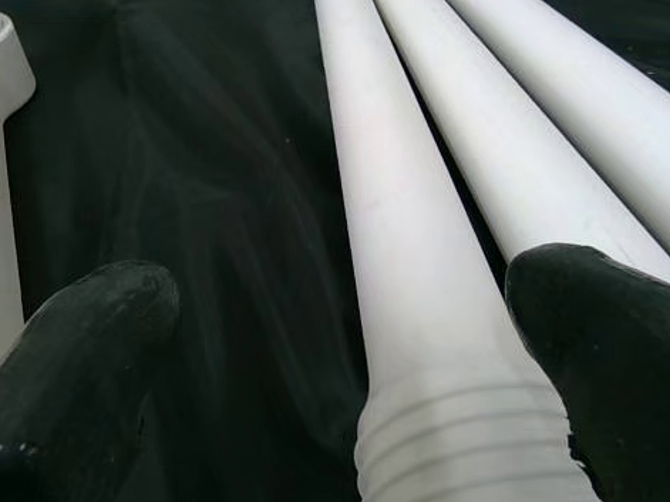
> is the spot at pixel (91, 53) closer than 0.7 m to the camera
True or false?
true
> is the spot at pixel (565, 232) closer than 0.4 m to the camera
True or false?
true
> is the spot at pixel (299, 424) closer than 0.1 m to the camera
True or false?
false
> is the spot at pixel (507, 404) closer than 0.15 m to the camera
True or false?
true
> is the spot at pixel (568, 64) closer than 0.5 m to the camera
True or false?
true
> is the spot at pixel (292, 470) closer than 0.3 m to the camera
True or false?
true
> From this vantage point, how far off is the spot at pixel (98, 167)?
about 0.247 m
